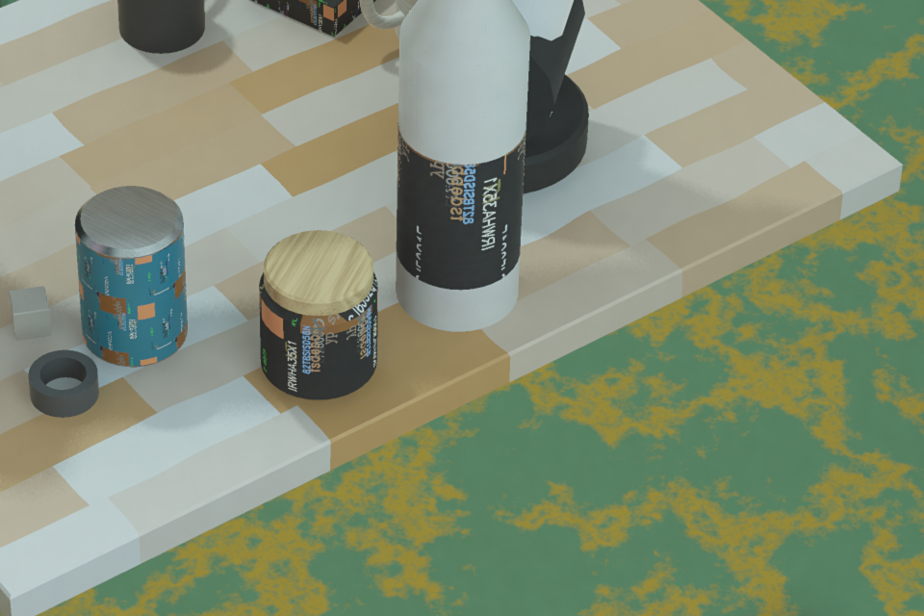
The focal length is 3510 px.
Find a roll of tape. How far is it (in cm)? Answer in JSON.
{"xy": [67, 397], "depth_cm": 239.7}
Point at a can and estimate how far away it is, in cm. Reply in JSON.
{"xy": [132, 275], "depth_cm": 238.4}
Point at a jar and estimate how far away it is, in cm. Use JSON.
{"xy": [319, 315], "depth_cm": 236.9}
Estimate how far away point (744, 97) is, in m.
2.683
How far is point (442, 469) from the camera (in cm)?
360.7
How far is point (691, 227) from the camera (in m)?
2.570
